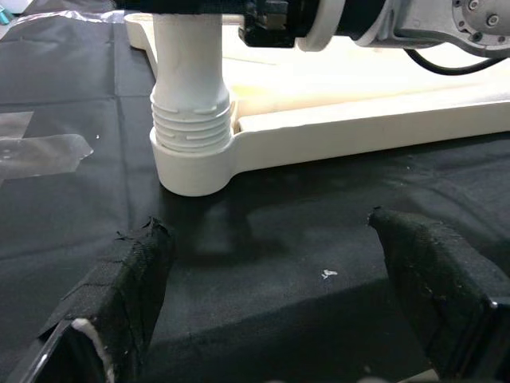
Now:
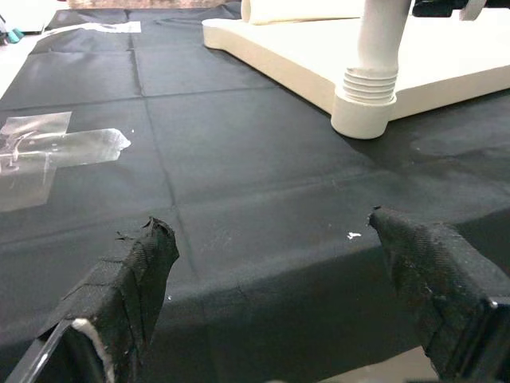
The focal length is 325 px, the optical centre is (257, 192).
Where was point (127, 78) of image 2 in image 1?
[101, 75]
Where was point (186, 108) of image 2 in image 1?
hidden
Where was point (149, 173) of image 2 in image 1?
[109, 189]
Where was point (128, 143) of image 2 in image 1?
[90, 151]
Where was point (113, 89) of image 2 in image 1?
[84, 87]
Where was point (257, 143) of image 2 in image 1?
hidden
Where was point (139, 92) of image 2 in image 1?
[112, 92]
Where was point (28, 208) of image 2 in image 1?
out of view
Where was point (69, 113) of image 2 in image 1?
[30, 114]
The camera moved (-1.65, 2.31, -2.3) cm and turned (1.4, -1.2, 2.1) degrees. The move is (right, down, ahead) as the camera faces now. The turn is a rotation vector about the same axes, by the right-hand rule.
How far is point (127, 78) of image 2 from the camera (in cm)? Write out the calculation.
Match in image 1: (101, 75)
Lens distortion: small
Corrected for the turn = (101, 75) rotated by (-1.4, 1.2, -2.1) degrees = (107, 91)
Parallax in x = 107 − 127 = -20 px
Pixels from centre = 107 − 257 = -150 px
Depth = (focal length × move right − pixels from centre × move ahead) / parallax = (325 × (-1.65) − (-150) × (-2.3)) / (-20) = (-536.25 − 345) / (-20) = -881.25 / (-20) = 44.1 cm
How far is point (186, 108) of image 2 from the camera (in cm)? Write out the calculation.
Match in image 1: hidden, so can't triangulate
Estimated depth ≈ 37.1 cm
